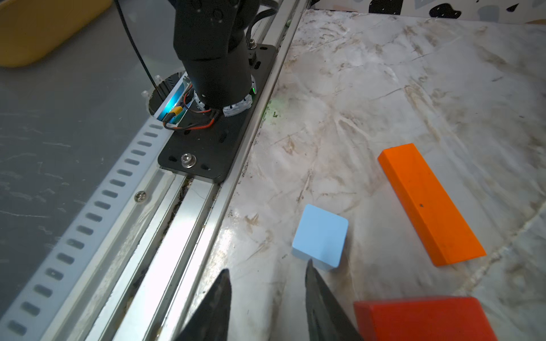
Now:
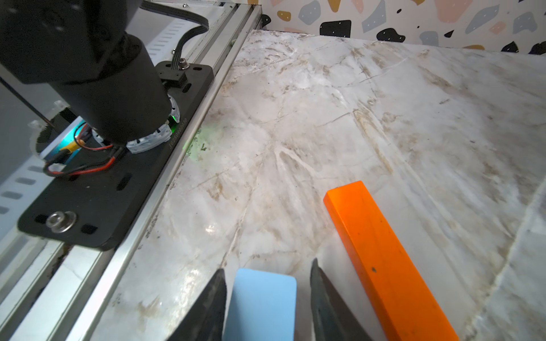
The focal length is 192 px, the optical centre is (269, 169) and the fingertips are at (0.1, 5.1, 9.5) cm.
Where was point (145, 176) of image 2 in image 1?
[238, 133]
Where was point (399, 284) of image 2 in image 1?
[441, 216]
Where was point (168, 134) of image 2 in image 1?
[250, 102]
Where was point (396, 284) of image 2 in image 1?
[439, 215]
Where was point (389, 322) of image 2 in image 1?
[431, 239]
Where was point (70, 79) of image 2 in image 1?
[202, 57]
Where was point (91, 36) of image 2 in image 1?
[233, 26]
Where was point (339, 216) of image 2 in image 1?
[393, 168]
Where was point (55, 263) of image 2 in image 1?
[181, 190]
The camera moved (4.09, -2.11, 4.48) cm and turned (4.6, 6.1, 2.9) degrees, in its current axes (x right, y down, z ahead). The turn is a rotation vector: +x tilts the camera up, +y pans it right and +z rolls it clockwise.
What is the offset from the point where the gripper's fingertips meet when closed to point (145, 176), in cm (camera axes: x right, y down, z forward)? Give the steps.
In image 1: (238, 133)
Lens distortion: small
Without the rotation = (238, 133) rotated by (-4.6, -6.1, -2.9) degrees = (216, 150)
Shift in x = 216 - 145 = 71 px
Pixels from centre = 216 - 269 = -53 px
Depth = (focal length * move right - pixels from centre * move ahead) / shift = (192 * 4.09 - (-53) * 4.48) / 71 = (785.28 - (-237.44)) / 71 = 1022.72 / 71 = 14.4 cm
Right of the camera = (x - centre x) * depth / focal length = (145 - 269) * 14.4 / 192 = -9.3 cm
Down from the camera = (y - centre y) * depth / focal length = (176 - 169) * 14.4 / 192 = 0.5 cm
From the fingertips = (right, down, depth) - fingertips = (-9.3, 0.5, 14.4) - (0.1, 5.1, 9.5) = (-9.4, -4.6, 4.9) cm
Between the fingers? no
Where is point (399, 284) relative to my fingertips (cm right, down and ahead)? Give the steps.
In image 1: (441, 216)
Lens distortion: small
Without the rotation = (441, 216) rotated by (-4.6, -6.1, -2.9) degrees = (412, 220)
Shift in y = 220 - 284 = -64 px
Pixels from centre = 220 - 169 = 51 px
Depth = (focal length * move down - pixels from centre * move ahead) / shift = (192 * (-2.11) - 51 * 4.48) / (-64) = (-405.12 - 228.48) / (-64) = -633.6 / (-64) = 9.9 cm
Right of the camera: about 6.7 cm
Down from the camera: about 5.5 cm
From the fingertips = (right, down, depth) - fingertips = (6.7, 5.5, 9.9) - (0.1, 5.1, 9.5) = (6.6, 0.4, 0.4) cm
Between the fingers? no
